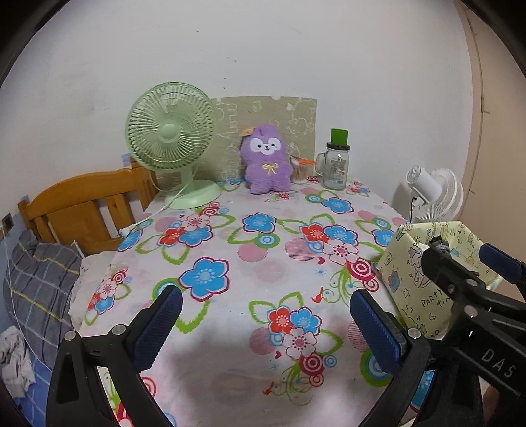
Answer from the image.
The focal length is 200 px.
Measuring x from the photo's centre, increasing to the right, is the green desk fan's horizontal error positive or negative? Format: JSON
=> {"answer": "negative"}
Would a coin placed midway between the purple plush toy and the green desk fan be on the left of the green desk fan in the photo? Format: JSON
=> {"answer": "no"}
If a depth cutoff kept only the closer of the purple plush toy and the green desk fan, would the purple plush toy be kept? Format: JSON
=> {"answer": "no"}
